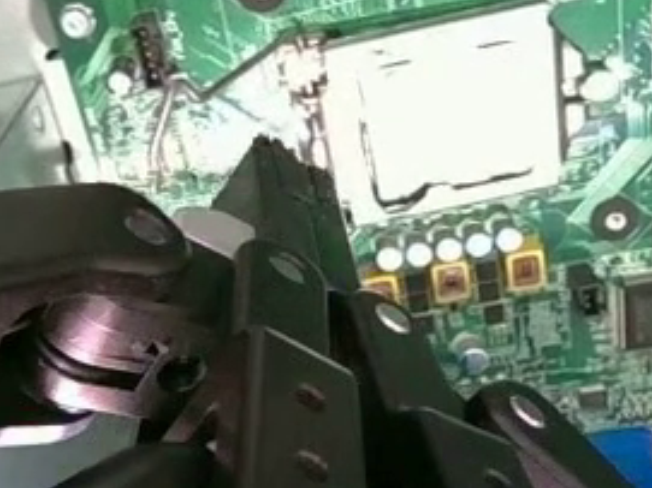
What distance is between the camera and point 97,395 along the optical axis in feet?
0.36

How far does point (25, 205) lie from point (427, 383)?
0.05 metres

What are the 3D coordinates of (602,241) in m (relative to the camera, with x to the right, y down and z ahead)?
(0.070, -0.001, 0.253)

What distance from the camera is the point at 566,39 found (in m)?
0.23

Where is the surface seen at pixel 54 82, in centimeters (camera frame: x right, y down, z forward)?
(-6.9, -4.1, 23.6)

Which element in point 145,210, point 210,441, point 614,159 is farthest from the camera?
point 614,159

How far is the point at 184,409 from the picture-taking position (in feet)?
0.34

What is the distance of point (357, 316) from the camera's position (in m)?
0.12

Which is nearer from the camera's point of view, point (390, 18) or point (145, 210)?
point (145, 210)

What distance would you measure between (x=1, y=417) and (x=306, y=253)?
5.0 cm

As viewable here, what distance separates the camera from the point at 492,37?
22.1 cm

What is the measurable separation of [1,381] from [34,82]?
14.1cm

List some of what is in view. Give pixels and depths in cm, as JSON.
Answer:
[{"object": "cpu", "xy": [453, 111], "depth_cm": 22.7}]

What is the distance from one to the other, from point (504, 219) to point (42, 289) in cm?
16.6

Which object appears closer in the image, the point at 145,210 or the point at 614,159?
the point at 145,210

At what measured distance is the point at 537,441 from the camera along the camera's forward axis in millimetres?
118

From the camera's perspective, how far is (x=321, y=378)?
0.10 metres

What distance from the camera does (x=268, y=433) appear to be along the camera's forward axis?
0.08 metres
